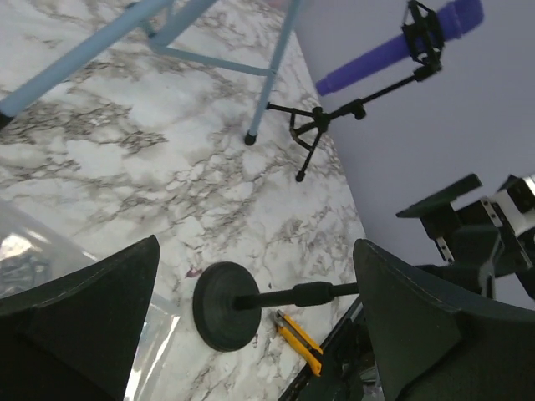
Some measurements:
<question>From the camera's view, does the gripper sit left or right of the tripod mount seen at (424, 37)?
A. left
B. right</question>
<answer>A</answer>
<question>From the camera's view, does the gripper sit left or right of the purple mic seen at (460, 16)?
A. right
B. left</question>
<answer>B</answer>
